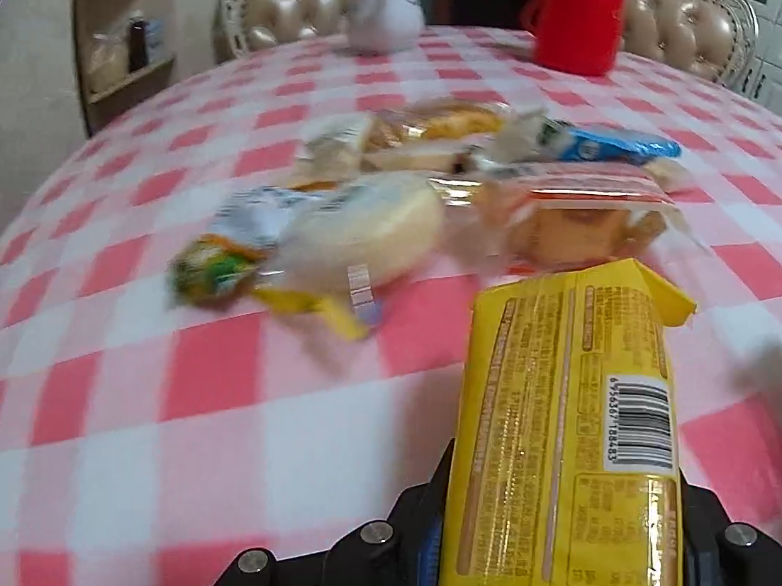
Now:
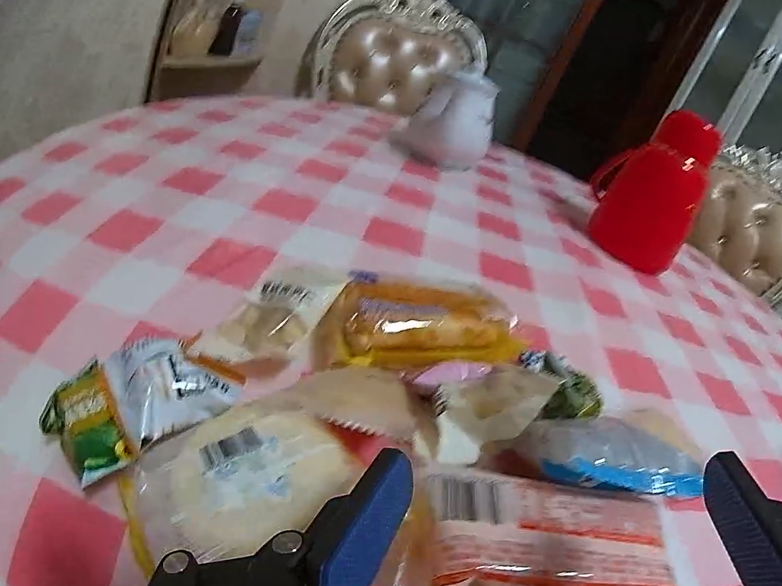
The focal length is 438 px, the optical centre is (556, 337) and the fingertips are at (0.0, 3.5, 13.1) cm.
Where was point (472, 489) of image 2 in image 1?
[514, 170]
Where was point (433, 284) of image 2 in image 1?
[430, 103]
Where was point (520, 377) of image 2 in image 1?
[520, 127]
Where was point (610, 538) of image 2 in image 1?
[614, 175]
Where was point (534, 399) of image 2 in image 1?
[534, 128]
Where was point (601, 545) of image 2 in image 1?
[609, 177]
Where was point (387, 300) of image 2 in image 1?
[403, 116]
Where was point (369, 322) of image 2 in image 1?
[398, 129]
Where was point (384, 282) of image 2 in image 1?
[395, 110]
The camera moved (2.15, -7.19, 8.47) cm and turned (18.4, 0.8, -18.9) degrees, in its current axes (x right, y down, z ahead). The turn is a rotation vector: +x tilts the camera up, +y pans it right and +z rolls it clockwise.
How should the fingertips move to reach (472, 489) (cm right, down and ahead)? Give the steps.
Same point in image 1: (514, 170)
Lens distortion: too large to triangulate
Depth by eye ≈ 14.2 cm
Right of the camera ≈ -2.9 cm
Down from the camera ≈ 5.2 cm
Offset = (right, down, depth) − fingertips = (-2.9, 5.2, 14.2) − (0.0, 3.5, 13.1) = (-2.9, 1.7, 1.1) cm
Is that point where the fingertips would close? no
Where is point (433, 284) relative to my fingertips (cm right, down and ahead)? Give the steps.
Same point in image 1: (430, 103)
Lens distortion: noticeable, but triangulation still works here
Without the rotation = (430, 103) rotated by (-18.4, -0.8, 18.9) degrees = (490, 235)
Parallax in x = 490 − 433 = 57 px
Pixels from centre = 490 − 556 = -66 px
Depth = (focal length × move right − pixels from centre × move ahead) ÷ parallax = (438 × 2.15 − (-66) × 8.47) ÷ 57 = (941.7 − (-559.02)) ÷ 57 = 1500.72 ÷ 57 = 26.3 cm
Right of the camera ≈ -7.6 cm
Down from the camera ≈ -3.3 cm
Offset = (right, down, depth) − fingertips = (-7.6, -3.3, 26.3) − (0.0, 3.5, 13.1) = (-7.6, -6.8, 13.2) cm
Is that point where the fingertips would close? no
